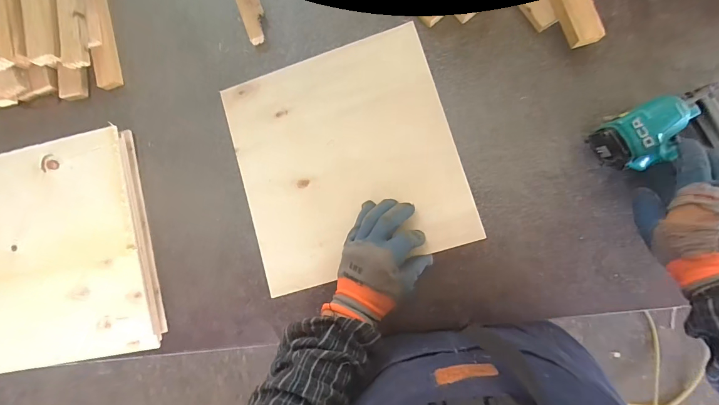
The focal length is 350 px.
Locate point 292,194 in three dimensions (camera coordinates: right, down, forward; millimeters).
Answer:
(-100, -12, 521)

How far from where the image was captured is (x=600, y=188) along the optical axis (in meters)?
0.489

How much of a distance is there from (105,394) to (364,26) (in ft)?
5.555

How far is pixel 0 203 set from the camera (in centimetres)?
55.7

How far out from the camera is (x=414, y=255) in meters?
0.465

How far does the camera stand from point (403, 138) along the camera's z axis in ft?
1.679

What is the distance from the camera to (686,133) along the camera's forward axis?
457 mm

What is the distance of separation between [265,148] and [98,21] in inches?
14.23

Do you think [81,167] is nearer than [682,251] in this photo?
No

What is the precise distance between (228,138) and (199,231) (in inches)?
6.06

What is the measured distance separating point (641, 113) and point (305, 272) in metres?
0.484

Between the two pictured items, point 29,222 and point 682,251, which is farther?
point 29,222

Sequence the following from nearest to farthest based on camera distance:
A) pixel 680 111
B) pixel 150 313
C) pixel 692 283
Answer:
pixel 692 283
pixel 680 111
pixel 150 313

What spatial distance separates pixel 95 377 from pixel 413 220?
61.24 inches

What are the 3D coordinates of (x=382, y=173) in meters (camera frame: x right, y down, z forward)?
(0.035, -0.043, 0.513)

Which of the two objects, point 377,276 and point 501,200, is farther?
point 501,200

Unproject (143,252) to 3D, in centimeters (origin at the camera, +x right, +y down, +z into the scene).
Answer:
(-33.9, 7.9, 54.8)

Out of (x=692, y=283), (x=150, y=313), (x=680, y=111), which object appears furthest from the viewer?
(x=150, y=313)

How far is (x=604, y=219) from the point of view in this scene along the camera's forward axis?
48.8 centimetres

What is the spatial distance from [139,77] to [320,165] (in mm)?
350

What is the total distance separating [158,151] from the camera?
0.563m

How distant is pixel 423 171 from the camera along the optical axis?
0.502m

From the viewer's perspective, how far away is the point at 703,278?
1.145 feet
